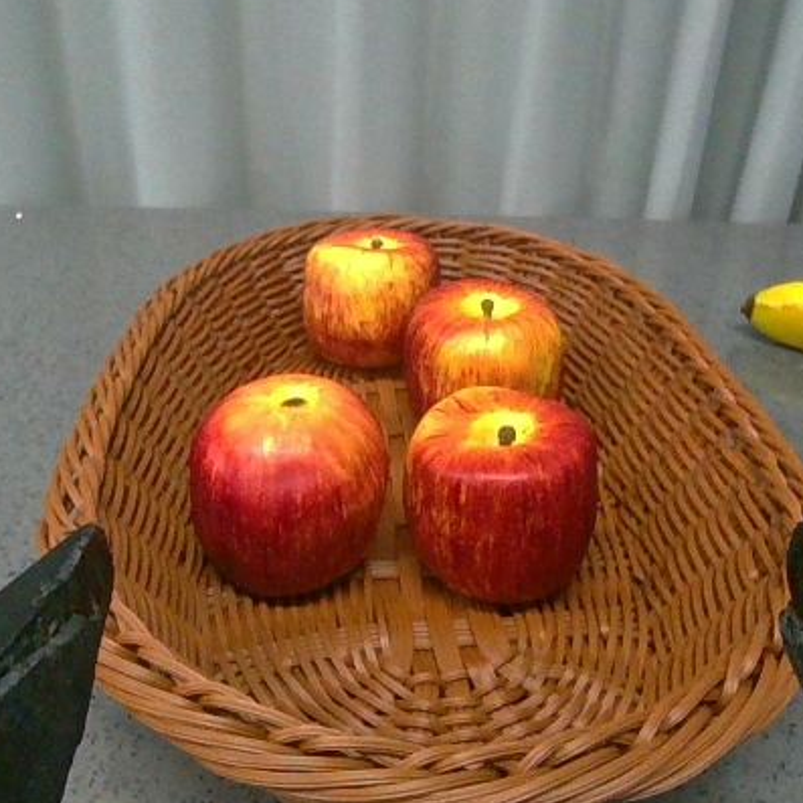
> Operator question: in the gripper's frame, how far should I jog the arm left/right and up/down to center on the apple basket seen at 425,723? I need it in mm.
Move 9 millimetres right and 136 millimetres down.
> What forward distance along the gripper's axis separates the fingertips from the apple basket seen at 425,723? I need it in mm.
That'd be 73 millimetres.
